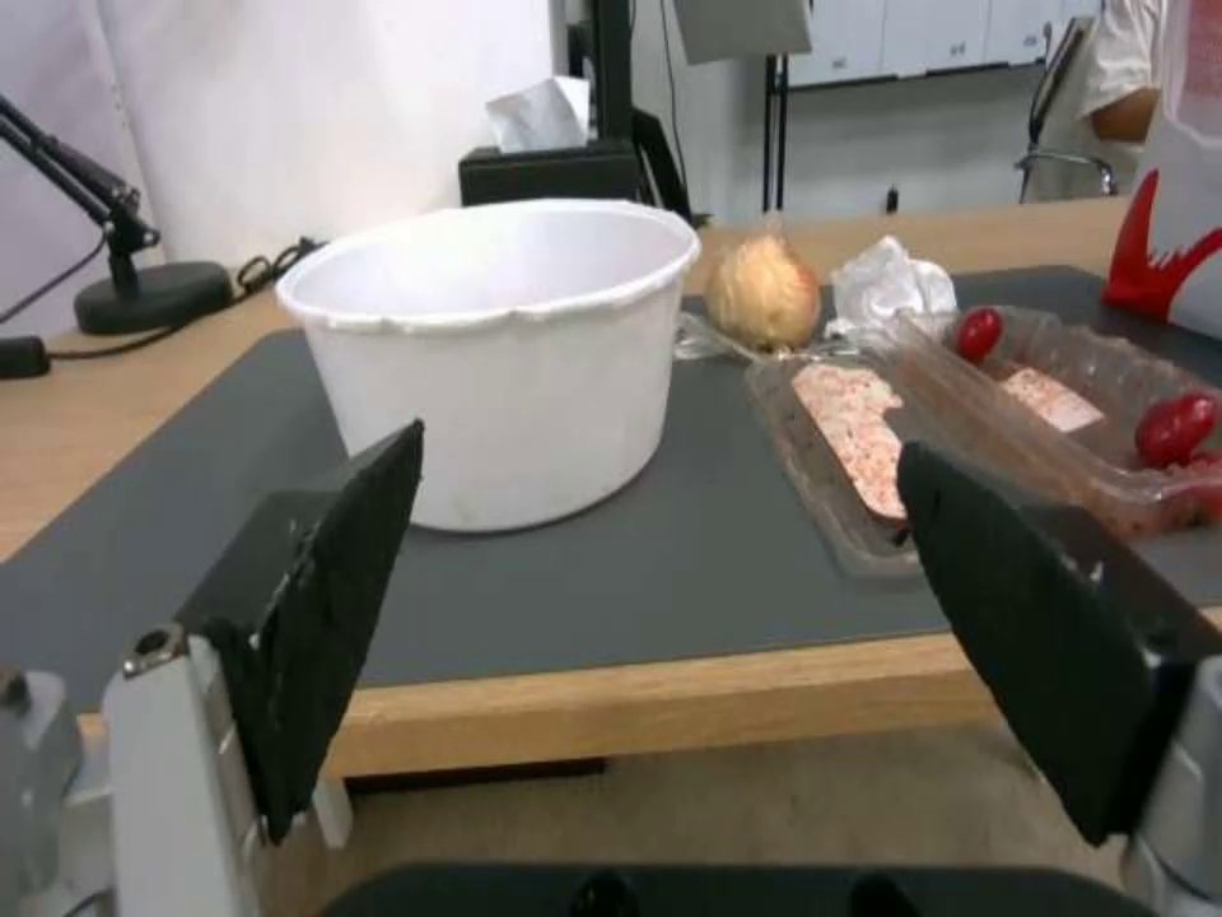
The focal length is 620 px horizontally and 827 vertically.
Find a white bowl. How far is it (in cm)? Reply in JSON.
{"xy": [511, 326], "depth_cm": 26.4}
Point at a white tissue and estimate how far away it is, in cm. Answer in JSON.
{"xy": [545, 116], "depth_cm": 72.3}
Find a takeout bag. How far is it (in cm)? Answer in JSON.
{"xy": [1165, 278], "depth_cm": 45.6}
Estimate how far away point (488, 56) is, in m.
0.769
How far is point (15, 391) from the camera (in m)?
0.515
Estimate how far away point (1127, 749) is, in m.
0.075
